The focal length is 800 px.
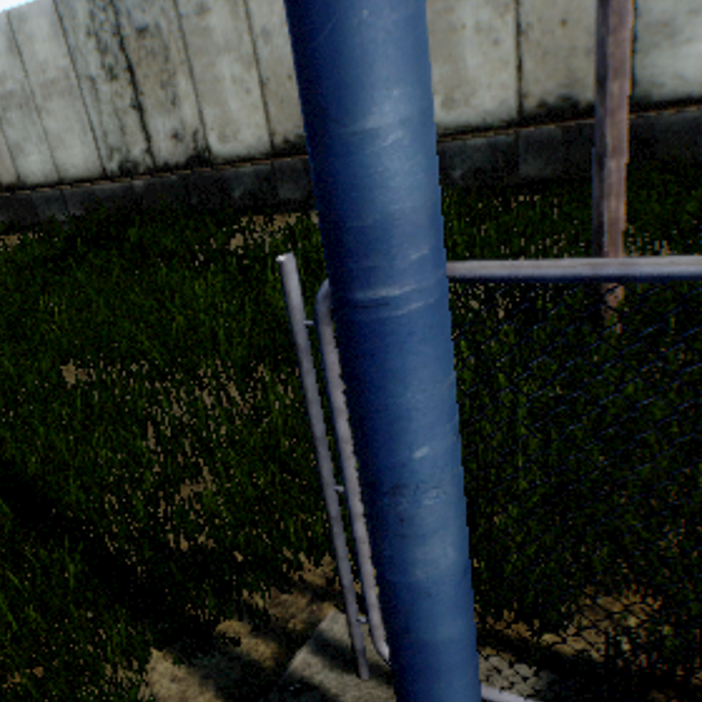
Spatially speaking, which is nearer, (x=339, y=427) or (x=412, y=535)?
(x=412, y=535)

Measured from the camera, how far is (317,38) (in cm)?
193

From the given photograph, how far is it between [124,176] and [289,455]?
10.2 m

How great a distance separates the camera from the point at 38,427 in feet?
23.3

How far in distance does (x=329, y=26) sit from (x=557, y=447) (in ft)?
13.5

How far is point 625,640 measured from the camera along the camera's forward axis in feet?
14.2

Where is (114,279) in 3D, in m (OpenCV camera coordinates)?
(-3.19, -0.95, 10.71)

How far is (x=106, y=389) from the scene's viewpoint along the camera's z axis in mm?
8078

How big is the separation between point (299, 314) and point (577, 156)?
8.79 metres

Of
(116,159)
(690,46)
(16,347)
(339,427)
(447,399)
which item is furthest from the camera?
(116,159)

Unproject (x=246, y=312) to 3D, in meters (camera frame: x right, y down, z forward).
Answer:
(-1.19, -0.40, 9.06)

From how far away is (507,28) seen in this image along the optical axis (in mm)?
11070

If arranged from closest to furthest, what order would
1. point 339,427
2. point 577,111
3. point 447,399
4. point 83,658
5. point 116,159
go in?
point 447,399, point 339,427, point 83,658, point 577,111, point 116,159

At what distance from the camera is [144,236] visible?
12806 mm

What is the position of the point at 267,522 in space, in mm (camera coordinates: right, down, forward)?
(-586, 1202, 5514)

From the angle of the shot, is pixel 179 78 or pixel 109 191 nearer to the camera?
pixel 179 78

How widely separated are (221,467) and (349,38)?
13.9 ft

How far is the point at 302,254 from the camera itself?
9679mm

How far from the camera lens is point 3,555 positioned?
5.33 metres

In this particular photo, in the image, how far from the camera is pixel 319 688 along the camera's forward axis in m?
3.97

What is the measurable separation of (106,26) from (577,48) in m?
7.22

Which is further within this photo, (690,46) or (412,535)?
(690,46)

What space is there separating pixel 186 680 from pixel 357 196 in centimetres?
335
